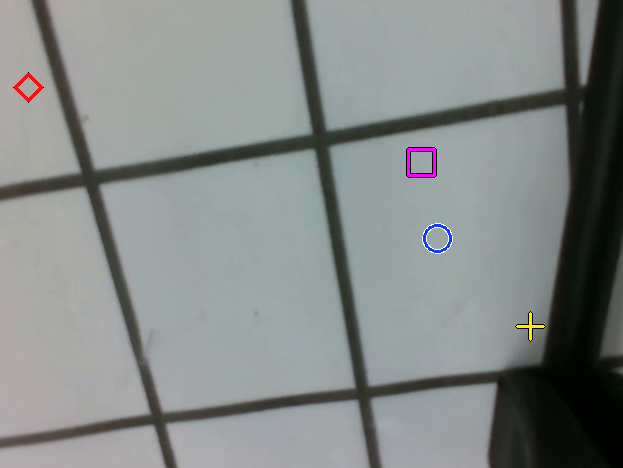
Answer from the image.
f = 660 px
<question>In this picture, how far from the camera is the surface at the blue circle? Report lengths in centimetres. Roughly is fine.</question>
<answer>11cm</answer>
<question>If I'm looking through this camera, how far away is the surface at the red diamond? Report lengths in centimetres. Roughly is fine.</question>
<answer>11cm</answer>
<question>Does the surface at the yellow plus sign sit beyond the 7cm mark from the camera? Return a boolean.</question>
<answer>true</answer>
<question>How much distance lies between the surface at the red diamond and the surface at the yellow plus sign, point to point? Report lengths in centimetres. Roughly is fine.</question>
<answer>9cm</answer>
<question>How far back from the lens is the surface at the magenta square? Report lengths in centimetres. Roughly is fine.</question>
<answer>11cm</answer>
